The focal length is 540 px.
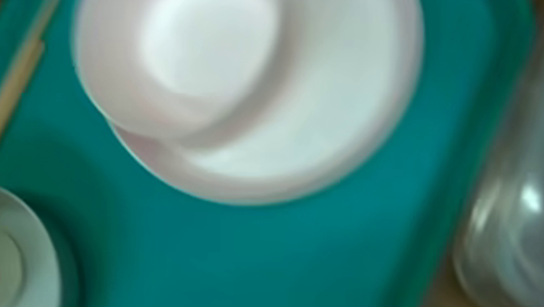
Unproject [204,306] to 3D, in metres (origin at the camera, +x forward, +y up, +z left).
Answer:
(0.300, -0.087, 0.038)

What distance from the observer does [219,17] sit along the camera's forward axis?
0.32m

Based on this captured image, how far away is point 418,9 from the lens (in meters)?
0.29

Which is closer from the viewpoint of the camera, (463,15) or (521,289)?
(521,289)

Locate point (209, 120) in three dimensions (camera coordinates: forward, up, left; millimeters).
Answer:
(307, 19, 36)

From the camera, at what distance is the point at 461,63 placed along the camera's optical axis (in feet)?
1.00

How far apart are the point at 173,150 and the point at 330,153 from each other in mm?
88

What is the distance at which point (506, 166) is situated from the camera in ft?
0.94

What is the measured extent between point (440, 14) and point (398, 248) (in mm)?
132

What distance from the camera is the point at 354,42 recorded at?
11.94 inches

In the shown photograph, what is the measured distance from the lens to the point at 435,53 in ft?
1.01

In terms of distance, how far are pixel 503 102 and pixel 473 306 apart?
10.5 cm

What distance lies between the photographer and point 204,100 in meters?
0.31

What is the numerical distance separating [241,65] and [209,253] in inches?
4.30

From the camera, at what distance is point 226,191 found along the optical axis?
28.9cm

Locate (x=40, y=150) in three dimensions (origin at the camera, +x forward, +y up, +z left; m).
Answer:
(0.333, 0.002, 0.148)

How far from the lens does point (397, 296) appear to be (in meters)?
0.28

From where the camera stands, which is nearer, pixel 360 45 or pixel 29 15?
pixel 360 45

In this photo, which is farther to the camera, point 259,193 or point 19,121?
point 19,121

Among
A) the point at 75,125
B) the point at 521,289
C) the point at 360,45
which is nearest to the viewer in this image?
the point at 521,289

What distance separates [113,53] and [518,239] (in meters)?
0.25

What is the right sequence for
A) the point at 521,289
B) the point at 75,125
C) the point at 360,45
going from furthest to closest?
1. the point at 75,125
2. the point at 360,45
3. the point at 521,289

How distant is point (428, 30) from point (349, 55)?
4.8 cm
